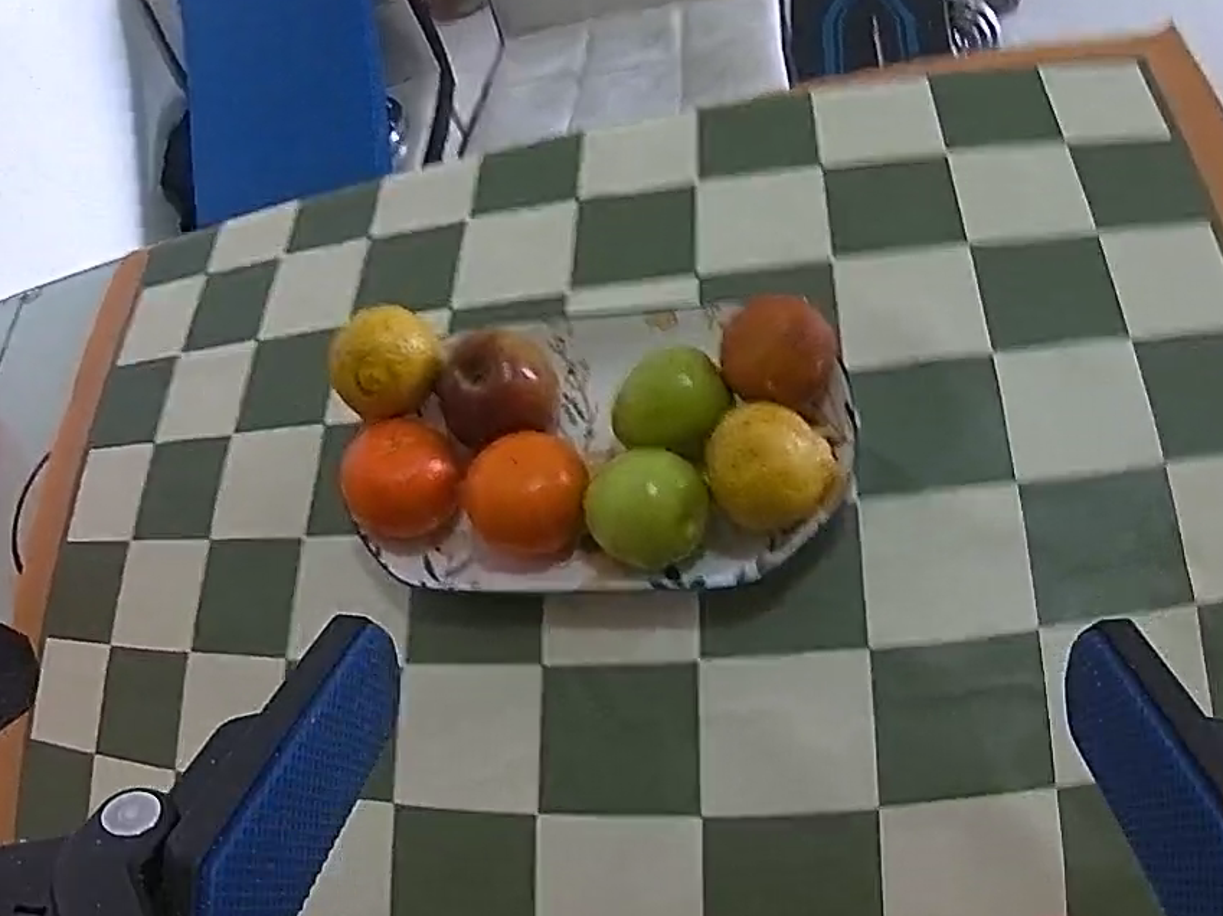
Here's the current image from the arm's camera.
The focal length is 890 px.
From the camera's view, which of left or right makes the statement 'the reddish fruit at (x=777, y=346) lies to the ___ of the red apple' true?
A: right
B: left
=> A
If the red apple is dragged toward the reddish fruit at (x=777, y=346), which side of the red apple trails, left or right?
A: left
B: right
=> A
